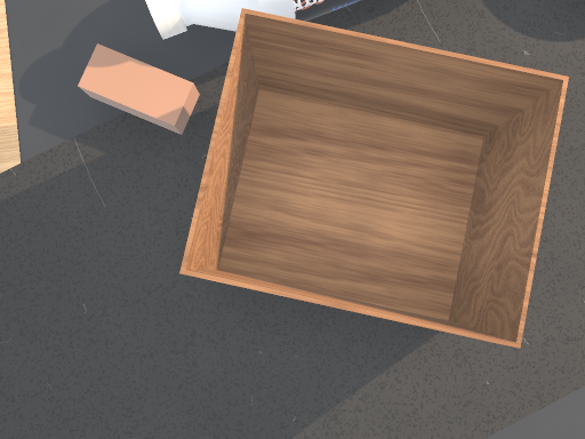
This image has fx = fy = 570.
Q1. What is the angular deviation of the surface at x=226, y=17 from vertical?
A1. about 15 degrees

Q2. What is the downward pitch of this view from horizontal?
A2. about 85 degrees

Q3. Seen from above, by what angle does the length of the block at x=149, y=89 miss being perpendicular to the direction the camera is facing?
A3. about 23 degrees

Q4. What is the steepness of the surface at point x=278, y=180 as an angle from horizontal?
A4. about 0 degrees

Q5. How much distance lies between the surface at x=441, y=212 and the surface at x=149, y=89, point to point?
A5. about 167 millimetres

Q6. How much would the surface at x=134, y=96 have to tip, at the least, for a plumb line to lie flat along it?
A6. about 90 degrees

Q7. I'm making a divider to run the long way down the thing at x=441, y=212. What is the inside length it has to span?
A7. about 125 millimetres

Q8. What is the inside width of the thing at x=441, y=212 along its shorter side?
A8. about 101 millimetres

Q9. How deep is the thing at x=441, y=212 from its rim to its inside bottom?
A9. about 92 millimetres

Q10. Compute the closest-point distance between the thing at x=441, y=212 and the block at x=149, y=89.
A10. about 30 millimetres

